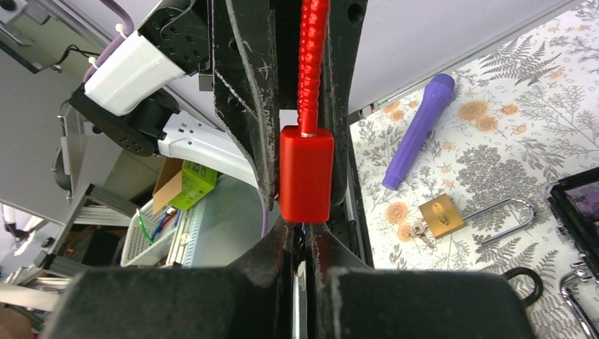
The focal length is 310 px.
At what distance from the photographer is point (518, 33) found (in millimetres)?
566

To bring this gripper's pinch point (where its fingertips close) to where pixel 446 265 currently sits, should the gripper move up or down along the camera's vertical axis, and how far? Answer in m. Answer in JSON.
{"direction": "down", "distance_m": 0.108}

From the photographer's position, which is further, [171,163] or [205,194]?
[171,163]

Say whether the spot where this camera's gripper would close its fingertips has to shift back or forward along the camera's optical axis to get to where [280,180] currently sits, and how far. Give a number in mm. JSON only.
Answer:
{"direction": "back", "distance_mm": 38}

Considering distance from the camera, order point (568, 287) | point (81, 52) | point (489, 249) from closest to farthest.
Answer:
point (568, 287), point (489, 249), point (81, 52)

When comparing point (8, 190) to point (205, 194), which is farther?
point (8, 190)

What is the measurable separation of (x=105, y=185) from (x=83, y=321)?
2697mm

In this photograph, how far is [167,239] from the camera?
1.050 metres

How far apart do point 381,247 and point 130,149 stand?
418 mm

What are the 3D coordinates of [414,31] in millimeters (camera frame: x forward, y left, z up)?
(632, -233, 295)

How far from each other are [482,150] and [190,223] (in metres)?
0.765

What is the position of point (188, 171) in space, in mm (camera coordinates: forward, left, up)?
(837, 313, 5)

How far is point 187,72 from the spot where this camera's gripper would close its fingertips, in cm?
21.8

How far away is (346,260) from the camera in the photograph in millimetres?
80

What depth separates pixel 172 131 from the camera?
44.7cm

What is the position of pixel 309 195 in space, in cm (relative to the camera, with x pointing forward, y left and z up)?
(10.6, -0.2, -0.8)

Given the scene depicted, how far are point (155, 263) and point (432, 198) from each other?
1043 mm

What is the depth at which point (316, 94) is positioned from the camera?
10.2cm

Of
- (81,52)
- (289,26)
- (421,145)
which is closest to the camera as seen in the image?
(289,26)

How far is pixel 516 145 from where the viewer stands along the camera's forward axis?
17.49 inches

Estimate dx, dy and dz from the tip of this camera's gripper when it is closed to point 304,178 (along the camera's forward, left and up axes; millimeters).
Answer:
(-45, -2, 16)

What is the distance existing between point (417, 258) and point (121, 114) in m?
0.458

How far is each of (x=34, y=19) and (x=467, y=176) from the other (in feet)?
2.713

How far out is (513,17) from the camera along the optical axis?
1.992ft

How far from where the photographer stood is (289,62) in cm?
15.5

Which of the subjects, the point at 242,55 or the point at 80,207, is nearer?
the point at 242,55

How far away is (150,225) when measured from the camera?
1272mm
